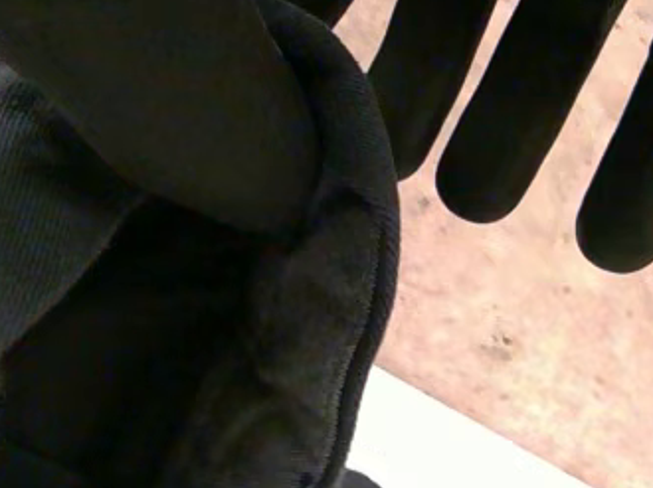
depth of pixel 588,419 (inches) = 25
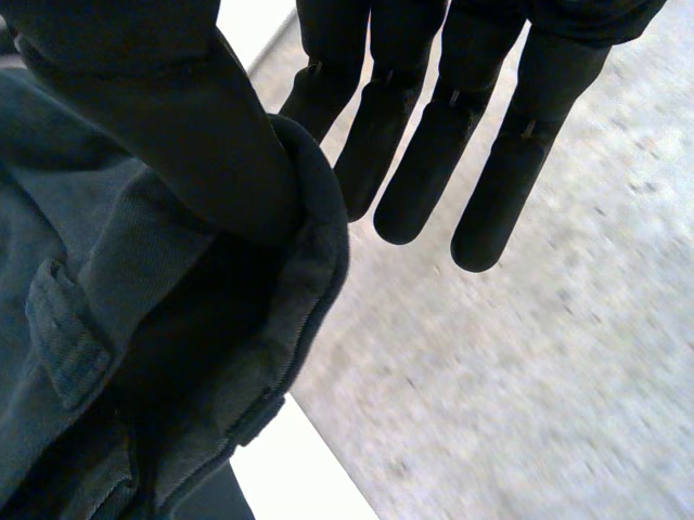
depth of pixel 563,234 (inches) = 23
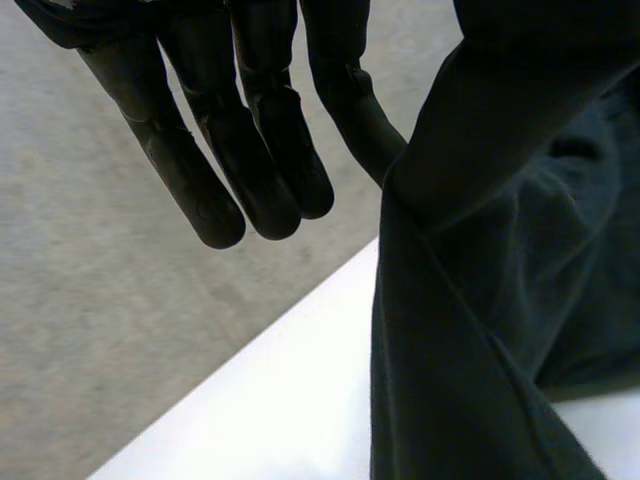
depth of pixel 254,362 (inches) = 25
